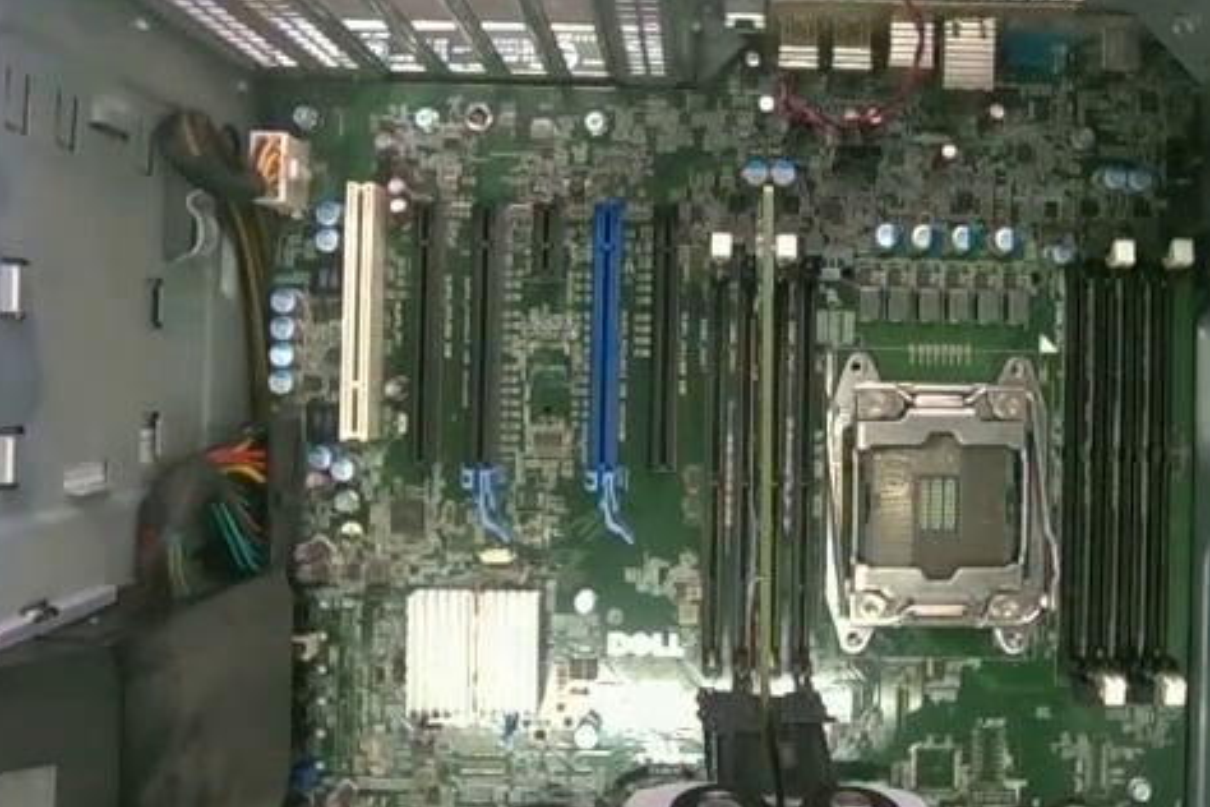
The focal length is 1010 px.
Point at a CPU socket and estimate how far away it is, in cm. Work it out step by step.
Position in the image: (940, 542)
Edge pixels: (940, 384), (940, 626)
Size in pixels = 626 - 384 = 242 px
Real size ≈ 8.3 cm
Depth = focal length · real size / size in pixels = 1010 · 8.3 / 242 = 34.6 cm
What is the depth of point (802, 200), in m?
0.350
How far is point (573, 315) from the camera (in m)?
0.348
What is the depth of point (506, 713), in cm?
34.3
